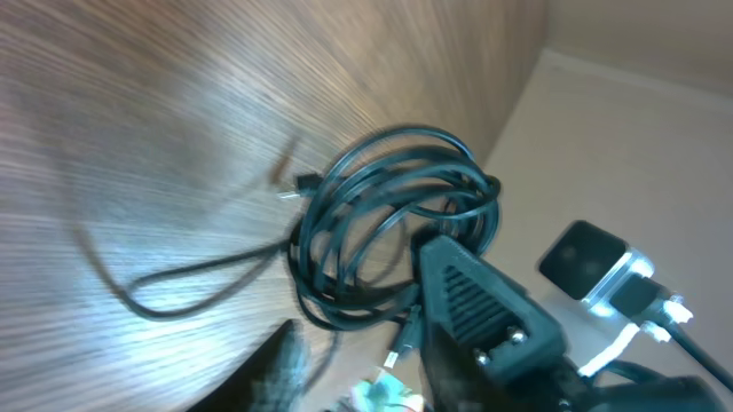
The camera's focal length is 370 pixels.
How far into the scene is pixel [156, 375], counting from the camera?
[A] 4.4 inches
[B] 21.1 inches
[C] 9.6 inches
C
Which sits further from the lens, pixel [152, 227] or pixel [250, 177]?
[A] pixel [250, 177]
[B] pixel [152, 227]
A
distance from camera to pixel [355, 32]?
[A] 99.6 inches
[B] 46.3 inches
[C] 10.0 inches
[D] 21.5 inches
C
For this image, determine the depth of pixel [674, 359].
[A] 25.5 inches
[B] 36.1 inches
A
